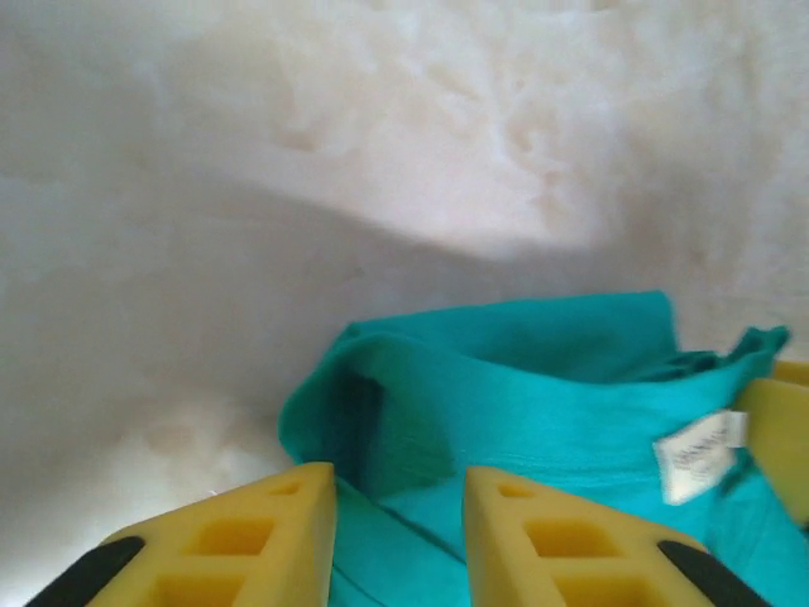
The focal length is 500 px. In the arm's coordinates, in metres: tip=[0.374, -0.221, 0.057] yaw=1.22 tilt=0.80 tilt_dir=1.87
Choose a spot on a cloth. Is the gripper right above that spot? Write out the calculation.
Cloth: pixel (558, 392)
Where the gripper would land: (348, 466)
Gap right in the picture: about 0.040 m
Gap up in the picture: about 0.015 m
Picture right, in the arm's axes = (cos(yaw), sin(yaw)) = (cos(1.22), sin(1.22)) = (0.344, 0.939)
Picture up, in the arm's axes = (-sin(yaw), cos(yaw)) = (-0.939, 0.344)
Move = gap right * picture right + gap up * picture up = 0.040 * (0.344, 0.939) + 0.015 * (-0.939, 0.344) = (0.000, 0.043) m
New position = tip + move = (0.374, -0.221) + (0.000, 0.043) = (0.374, -0.178) m
Distance to move = sqrt(0.000^2 + 0.043^2) = 0.043 m
Lined up (within 0.02 m)? 0.043 >= 0.02, so no
